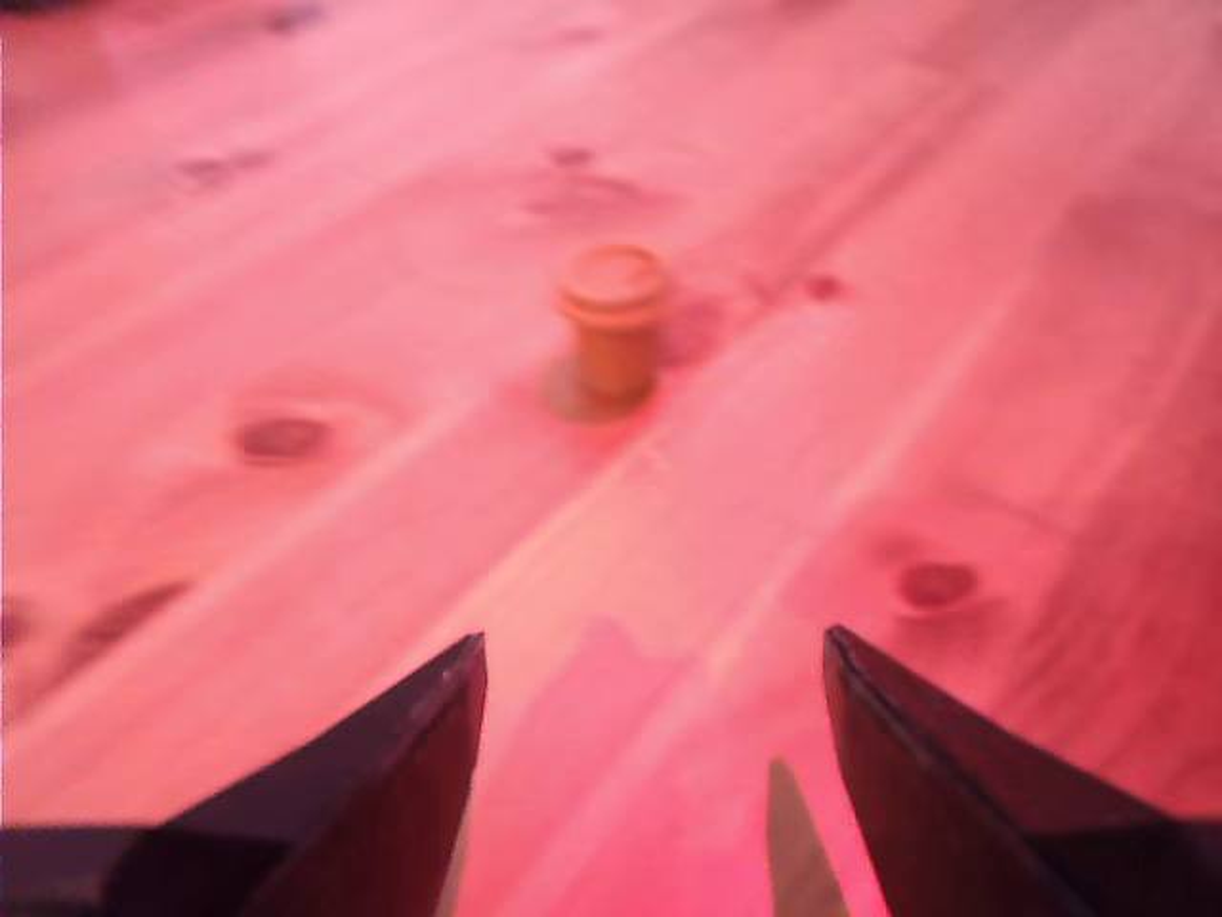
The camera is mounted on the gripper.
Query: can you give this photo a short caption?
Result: gripper facing a small object on wood
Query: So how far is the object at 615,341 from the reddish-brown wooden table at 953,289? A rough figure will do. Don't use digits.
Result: Eleven centimetres
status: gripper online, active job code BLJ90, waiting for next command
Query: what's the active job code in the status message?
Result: the active job code is BLJ90.
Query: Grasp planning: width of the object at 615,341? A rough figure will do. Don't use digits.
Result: Two centimetres
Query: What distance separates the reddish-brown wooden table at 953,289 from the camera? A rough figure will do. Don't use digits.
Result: Twenty-four centimetres
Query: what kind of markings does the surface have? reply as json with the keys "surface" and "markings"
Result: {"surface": "wood", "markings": "grain lines and dark knots"}
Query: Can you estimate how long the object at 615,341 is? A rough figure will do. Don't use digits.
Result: Four centimetres
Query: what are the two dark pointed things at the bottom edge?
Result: the gripper's fingers
